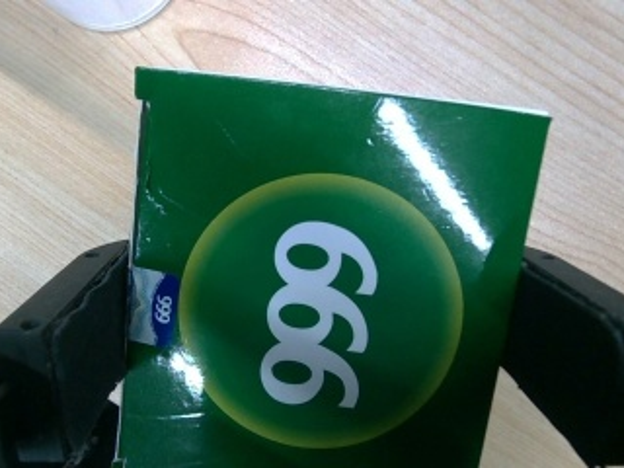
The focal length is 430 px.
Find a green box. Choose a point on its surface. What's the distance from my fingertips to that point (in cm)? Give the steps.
Where the fingertips would meet: pixel (305, 258), depth ≈ 11.2 cm
Green box: pixel (328, 184), depth ≈ 7.0 cm
Forward = object depth − fingertip depth = 7.0 − 11.2 = -4.2 cm
Right of the fingertips ≈ 0.1 cm
Down from the fingertips ≈ -1.5 cm
Total distance = √(forward² + right² + down²) = √((-4.2)² + 0.1² + (-1.5)²) = 4.5 cm
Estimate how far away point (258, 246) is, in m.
0.07
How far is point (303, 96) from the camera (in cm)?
6.8
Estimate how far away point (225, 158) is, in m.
0.07
